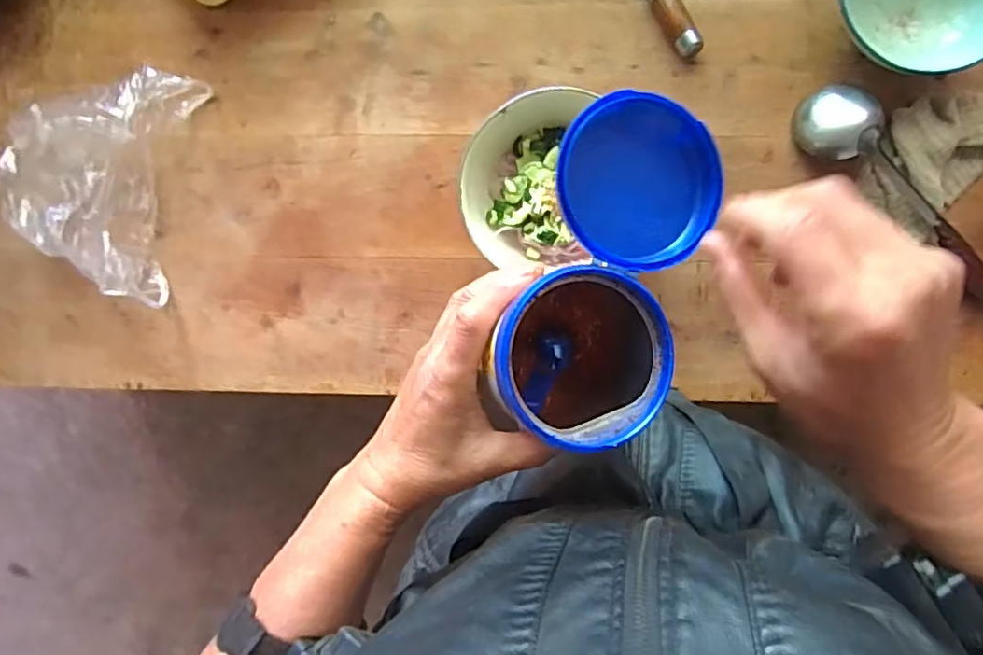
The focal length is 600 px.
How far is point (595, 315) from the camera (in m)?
0.331
